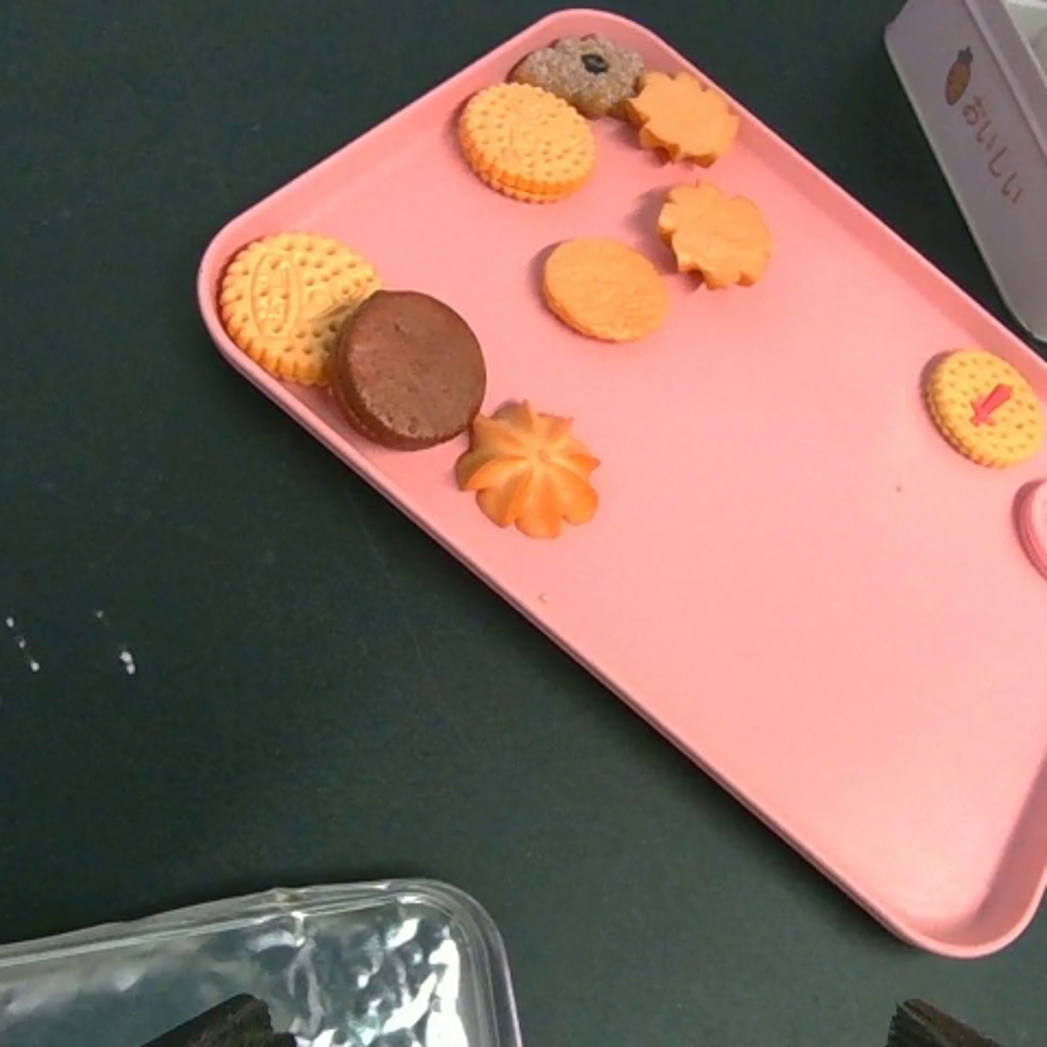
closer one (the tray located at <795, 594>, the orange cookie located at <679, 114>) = tray
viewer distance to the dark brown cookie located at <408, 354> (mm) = 261
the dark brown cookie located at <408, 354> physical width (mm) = 43
